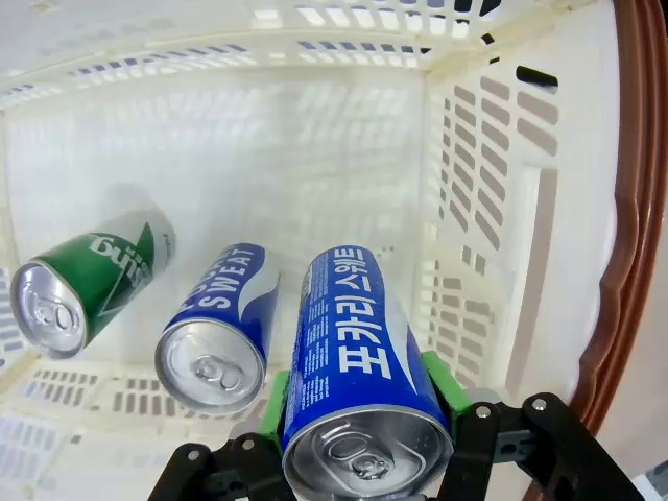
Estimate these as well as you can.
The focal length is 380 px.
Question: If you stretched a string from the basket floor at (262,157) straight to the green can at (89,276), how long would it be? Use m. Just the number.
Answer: 0.148

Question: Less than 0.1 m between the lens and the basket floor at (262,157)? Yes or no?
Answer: no

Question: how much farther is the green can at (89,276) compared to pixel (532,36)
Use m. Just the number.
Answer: 0.046

